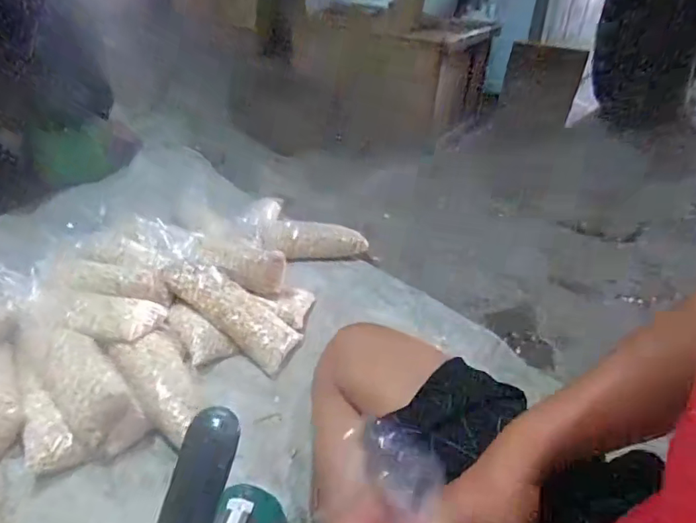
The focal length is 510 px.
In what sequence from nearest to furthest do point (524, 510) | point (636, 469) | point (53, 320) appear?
1. point (524, 510)
2. point (636, 469)
3. point (53, 320)

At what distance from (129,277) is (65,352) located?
15.6cm

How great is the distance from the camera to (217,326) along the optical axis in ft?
2.70

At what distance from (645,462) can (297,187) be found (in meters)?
1.03

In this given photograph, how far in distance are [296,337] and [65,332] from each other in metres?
0.34

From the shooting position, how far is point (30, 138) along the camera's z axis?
4.278 feet

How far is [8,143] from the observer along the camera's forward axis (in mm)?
1284

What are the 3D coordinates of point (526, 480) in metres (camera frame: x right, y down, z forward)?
(0.151, 0.186, 0.435)

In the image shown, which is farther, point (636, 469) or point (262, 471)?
point (262, 471)

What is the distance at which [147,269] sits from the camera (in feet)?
2.73

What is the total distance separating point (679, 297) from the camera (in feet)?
3.26

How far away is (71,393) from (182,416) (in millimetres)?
147

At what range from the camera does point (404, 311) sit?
942mm

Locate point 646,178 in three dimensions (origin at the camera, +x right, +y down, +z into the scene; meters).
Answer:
(0.549, -0.153, 0.949)

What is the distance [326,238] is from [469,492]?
68.2 centimetres

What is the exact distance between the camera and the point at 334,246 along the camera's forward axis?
3.477 ft

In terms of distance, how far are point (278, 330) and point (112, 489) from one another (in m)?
0.32

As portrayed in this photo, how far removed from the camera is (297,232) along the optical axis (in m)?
1.06

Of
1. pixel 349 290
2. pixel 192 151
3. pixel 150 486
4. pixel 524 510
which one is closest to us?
pixel 524 510

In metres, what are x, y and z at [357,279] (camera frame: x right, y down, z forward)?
(0.019, 0.036, 1.005)

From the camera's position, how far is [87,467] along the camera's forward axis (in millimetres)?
650

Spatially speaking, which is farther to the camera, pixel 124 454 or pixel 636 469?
pixel 124 454

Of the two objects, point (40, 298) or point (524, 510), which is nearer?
point (524, 510)
